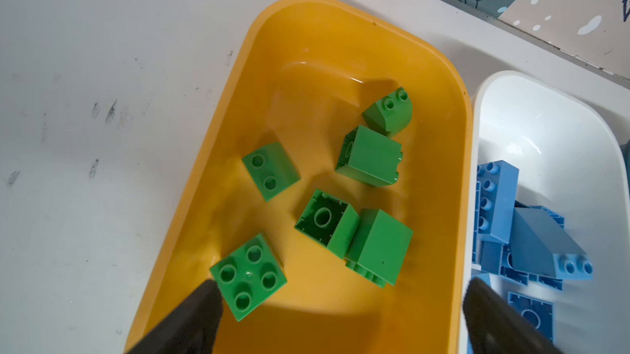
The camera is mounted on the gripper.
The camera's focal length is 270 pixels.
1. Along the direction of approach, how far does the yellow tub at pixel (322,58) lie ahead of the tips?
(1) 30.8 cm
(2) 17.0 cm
2
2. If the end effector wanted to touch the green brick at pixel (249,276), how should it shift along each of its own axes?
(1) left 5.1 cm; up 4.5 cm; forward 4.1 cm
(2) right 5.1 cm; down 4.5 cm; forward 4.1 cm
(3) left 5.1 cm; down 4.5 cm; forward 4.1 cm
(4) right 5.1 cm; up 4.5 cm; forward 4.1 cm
3
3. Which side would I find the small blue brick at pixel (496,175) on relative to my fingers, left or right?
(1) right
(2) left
1
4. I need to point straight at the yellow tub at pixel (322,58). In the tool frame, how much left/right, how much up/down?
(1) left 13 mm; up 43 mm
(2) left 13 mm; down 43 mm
1
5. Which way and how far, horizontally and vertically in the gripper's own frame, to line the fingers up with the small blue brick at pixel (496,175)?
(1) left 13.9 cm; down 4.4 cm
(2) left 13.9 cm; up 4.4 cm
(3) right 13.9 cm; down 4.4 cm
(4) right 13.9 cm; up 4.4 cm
3
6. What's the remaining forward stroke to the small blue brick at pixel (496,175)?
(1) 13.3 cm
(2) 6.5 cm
1
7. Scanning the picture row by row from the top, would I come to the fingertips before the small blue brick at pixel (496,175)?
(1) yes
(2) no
2
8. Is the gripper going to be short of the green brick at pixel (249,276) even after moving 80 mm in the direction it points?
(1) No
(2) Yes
1
